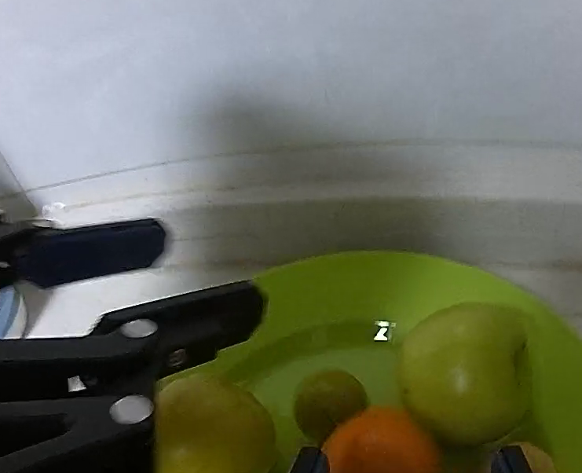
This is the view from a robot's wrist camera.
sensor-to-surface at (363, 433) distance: 137 mm
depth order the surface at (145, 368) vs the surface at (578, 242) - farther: The surface at (578, 242)
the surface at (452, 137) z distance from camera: 202 mm
